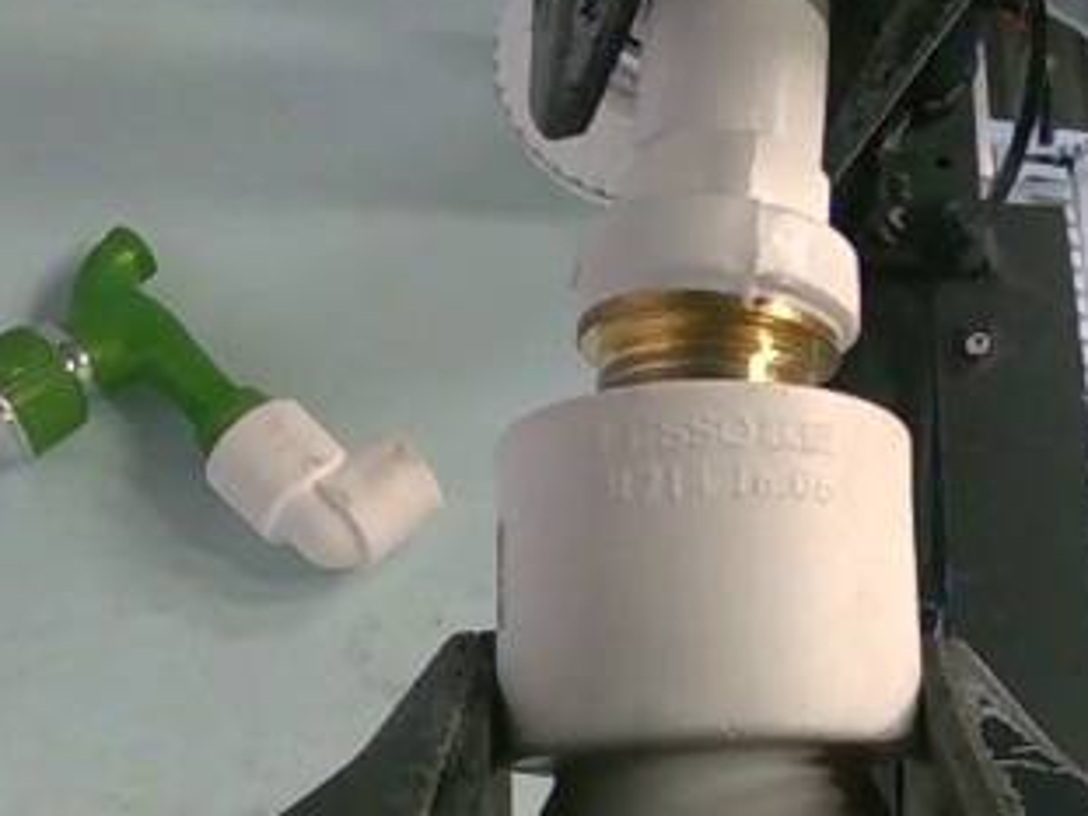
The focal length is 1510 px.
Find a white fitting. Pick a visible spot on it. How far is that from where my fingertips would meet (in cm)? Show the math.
Where the fingertips would meet: pixel (731, 663), depth ~ 14.9 cm
White fitting: pixel (327, 499), depth ~ 46.3 cm
Ahead = object depth - fingertip depth = 46.3 - 14.9 = 31.4 cm
Right of the fingertips ~ -13.0 cm
Down from the fingertips ~ -1.3 cm
Distance = sqrt(ahead**2 + right**2 + down**2) = sqrt(31.4**2 + (-13.0)**2 + (-1.3)**2) = 34.0 cm
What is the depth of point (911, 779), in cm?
12.8
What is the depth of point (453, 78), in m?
0.589
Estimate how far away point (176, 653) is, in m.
0.469
